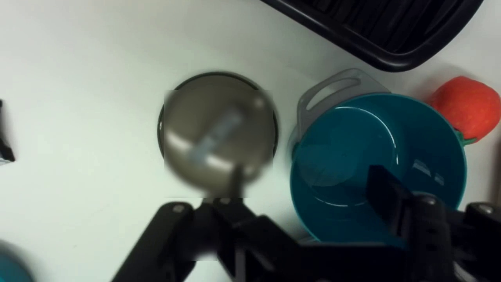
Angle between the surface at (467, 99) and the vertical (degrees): 58
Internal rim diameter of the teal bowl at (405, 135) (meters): 0.111
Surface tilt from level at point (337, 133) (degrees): 2
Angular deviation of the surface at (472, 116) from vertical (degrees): 77
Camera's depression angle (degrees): 80
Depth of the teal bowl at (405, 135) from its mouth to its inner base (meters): 0.076
